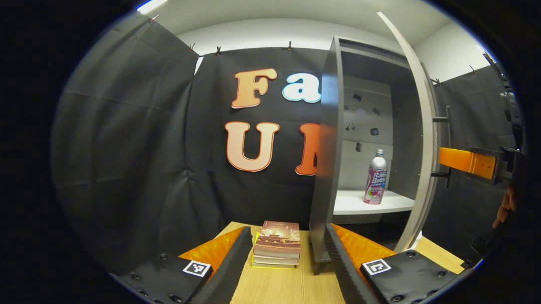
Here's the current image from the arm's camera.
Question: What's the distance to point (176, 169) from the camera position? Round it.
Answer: Approx. 0.92 m

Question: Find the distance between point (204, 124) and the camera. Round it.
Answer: Approx. 0.98 m

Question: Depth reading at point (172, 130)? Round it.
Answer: Approx. 0.90 m

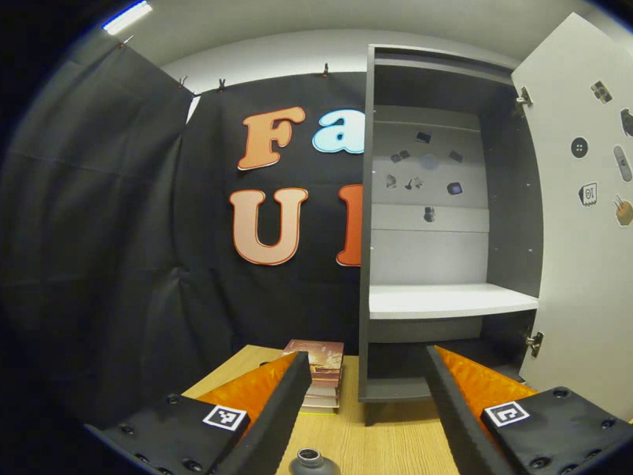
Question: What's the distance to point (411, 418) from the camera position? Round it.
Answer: Approx. 0.39 m

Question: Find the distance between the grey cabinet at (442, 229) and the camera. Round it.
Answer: Approx. 0.57 m

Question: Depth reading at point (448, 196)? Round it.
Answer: Approx. 0.58 m

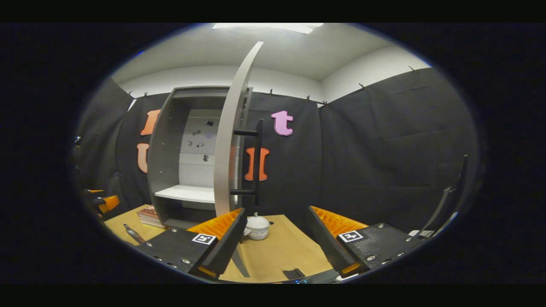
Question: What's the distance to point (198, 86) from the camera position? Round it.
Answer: Approx. 0.44 m

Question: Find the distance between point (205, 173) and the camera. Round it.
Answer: Approx. 0.73 m

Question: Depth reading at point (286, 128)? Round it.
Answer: Approx. 0.85 m

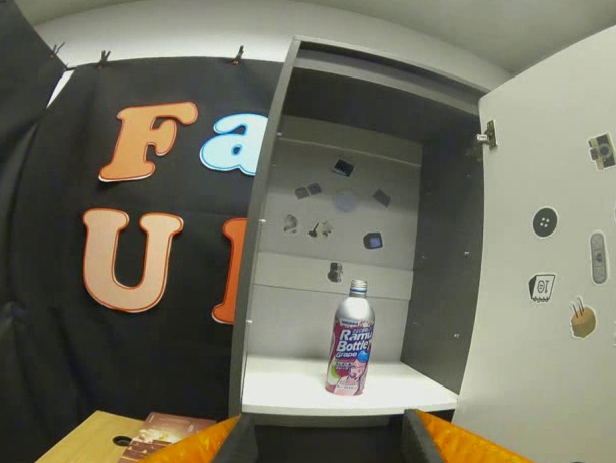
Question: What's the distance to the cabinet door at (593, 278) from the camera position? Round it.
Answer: Approx. 0.25 m

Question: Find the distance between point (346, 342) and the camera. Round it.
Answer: Approx. 0.45 m

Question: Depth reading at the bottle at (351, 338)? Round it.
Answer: Approx. 0.45 m

